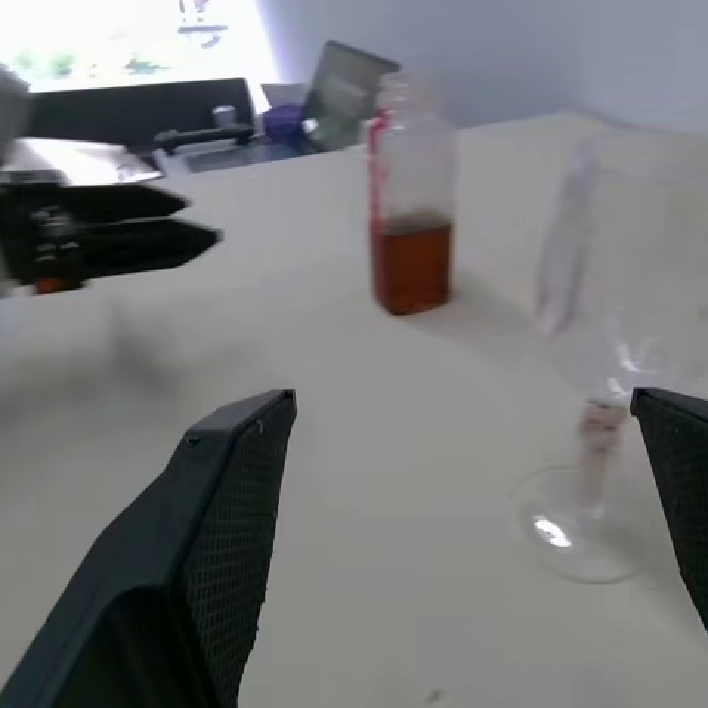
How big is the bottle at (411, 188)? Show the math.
True span ~ 15.7 cm
Opposite edges: (411, 76), (411, 312)
Apparent span = 312 - 76 = 236 px
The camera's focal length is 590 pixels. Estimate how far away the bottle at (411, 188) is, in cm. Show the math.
Depth = focal length * true span / apparent span = 590 * 15.7 / 236 = 39.2 cm
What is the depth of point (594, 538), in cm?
26.2
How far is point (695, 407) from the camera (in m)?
0.088
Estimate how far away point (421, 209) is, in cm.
39.5
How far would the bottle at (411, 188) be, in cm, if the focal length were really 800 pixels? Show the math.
Depth = focal length * true span / apparent span = 800 * 15.7 / 236 = 53.2 cm
